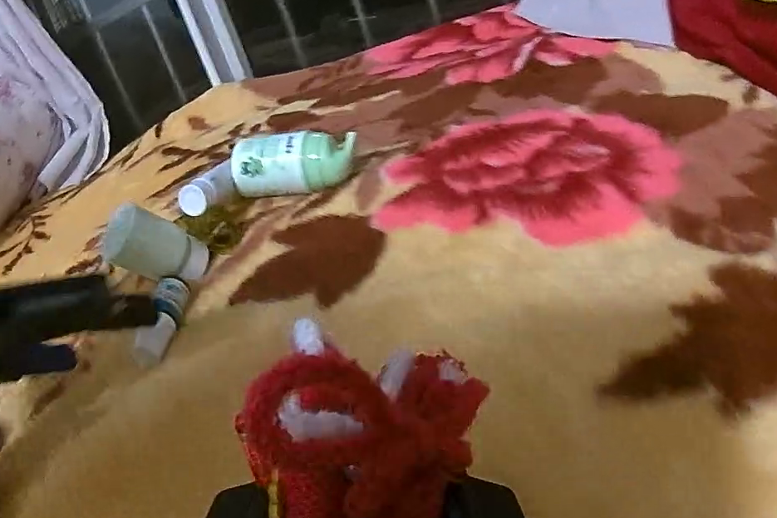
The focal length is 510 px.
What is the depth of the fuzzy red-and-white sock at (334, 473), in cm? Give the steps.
Actual size ≈ 4.2 cm
Opposite edges: (246, 454), (445, 499)
Size in pixels = √((445 - 246)² + (499 - 454)²) = 204 px
Depth = focal length · actual size / size in pixels = 510 · 4.2 / 204 = 10.5 cm
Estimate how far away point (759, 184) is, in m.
0.24
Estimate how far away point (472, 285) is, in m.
0.25
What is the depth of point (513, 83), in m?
0.43
